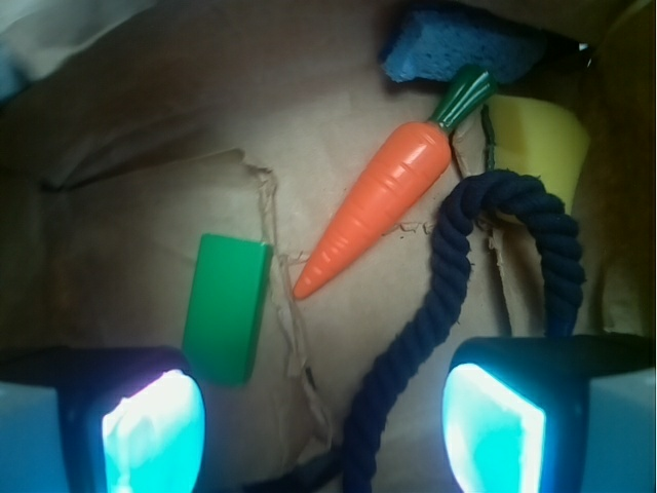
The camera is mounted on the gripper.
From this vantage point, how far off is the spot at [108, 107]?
5.0 in
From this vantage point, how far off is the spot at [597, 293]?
6.5 in
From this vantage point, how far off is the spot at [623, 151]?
5.9 in
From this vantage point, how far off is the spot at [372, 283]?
6.6 in
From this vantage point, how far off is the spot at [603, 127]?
6.1 in
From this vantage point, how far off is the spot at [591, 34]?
4.3 in
